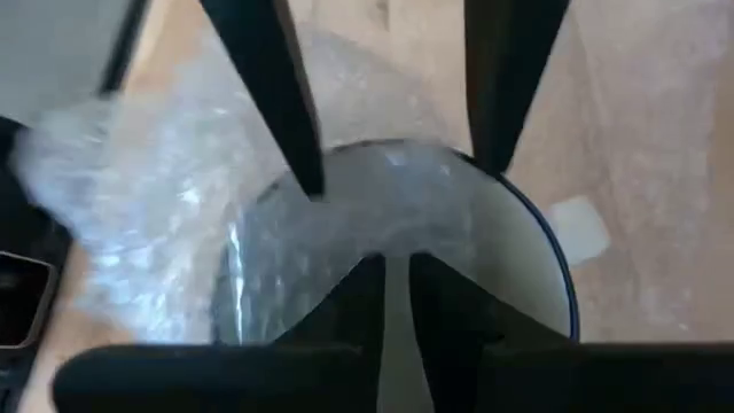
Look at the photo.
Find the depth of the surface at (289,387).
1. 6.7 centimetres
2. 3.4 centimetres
2. 3.4 centimetres
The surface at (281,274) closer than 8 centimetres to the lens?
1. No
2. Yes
1. No
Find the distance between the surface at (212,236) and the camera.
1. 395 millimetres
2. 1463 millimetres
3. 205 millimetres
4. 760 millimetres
3. 205 millimetres
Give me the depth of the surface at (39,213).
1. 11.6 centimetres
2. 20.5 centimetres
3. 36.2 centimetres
2. 20.5 centimetres
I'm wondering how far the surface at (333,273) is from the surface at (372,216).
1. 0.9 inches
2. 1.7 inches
1. 0.9 inches
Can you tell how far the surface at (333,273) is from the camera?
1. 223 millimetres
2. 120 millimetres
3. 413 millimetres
2. 120 millimetres
